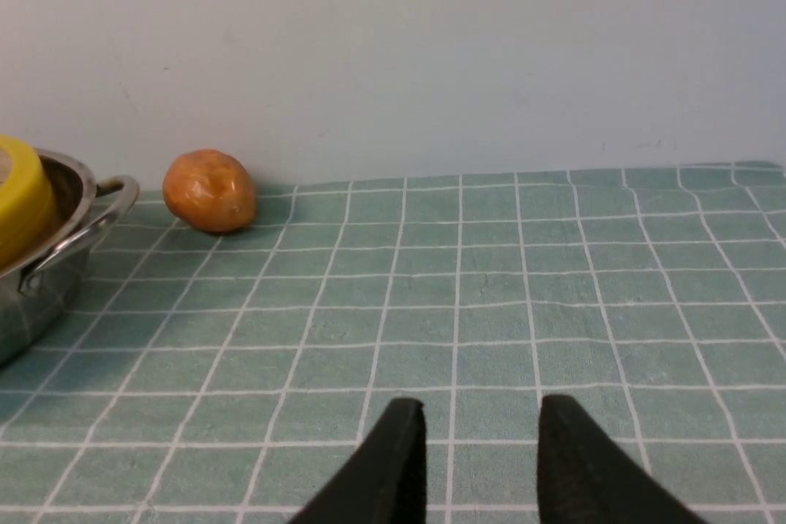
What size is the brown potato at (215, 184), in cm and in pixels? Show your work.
Physical span ≈ 6.2 cm
Opposite edges: (194, 227), (230, 156)
Span in the image = sqrt((230 - 194)^2 + (227 - 156)^2) = 80 px
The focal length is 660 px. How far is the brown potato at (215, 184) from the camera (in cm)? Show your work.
Depth = focal length * physical span / span in the image = 660 * 6.2 / 80 = 51.1 cm
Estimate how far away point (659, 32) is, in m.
0.51
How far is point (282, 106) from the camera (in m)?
0.55
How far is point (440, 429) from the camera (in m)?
0.34
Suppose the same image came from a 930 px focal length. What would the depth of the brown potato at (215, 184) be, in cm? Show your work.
Depth = focal length * physical span / span in the image = 930 * 6.2 / 80 = 72.1 cm
